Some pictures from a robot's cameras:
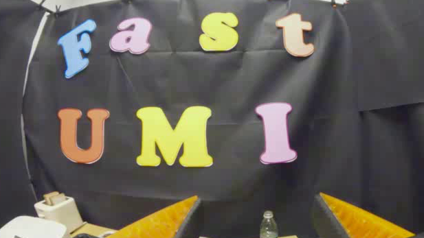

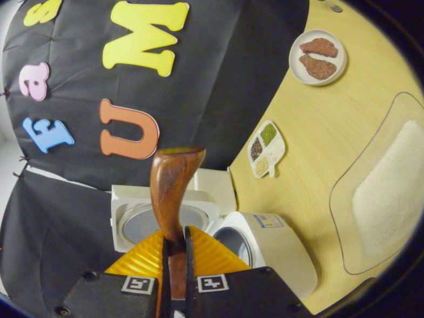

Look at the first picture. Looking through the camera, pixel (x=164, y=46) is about 40 in away.
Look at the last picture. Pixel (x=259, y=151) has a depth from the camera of 23 in.
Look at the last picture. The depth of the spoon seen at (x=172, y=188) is 4 in.
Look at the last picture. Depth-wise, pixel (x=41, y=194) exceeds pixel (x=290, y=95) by 6 in.
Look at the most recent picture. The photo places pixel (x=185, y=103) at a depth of 24 in.
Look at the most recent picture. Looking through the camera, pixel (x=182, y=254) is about 4 in away.
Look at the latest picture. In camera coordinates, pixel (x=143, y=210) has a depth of 9 in.
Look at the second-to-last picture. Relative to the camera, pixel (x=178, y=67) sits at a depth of 40 in.
